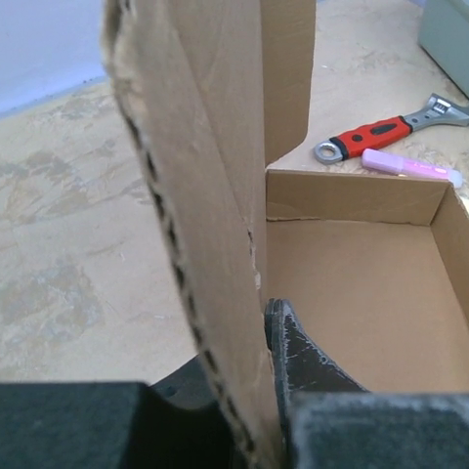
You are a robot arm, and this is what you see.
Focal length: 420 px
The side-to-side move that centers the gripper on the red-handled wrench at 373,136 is 10.7 centimeters right.
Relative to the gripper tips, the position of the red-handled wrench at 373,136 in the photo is higher.
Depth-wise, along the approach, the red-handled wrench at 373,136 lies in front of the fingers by 34.9 centimeters.
